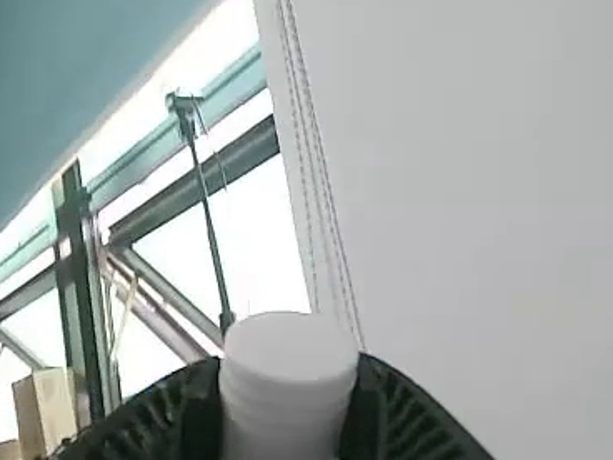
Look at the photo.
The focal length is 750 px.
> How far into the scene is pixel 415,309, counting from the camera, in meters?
0.672
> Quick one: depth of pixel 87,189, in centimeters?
147.8
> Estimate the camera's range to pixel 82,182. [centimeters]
149.6
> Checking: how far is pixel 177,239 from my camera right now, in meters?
1.265
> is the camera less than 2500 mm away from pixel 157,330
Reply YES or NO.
YES.
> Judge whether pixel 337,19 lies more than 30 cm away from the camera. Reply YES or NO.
YES.
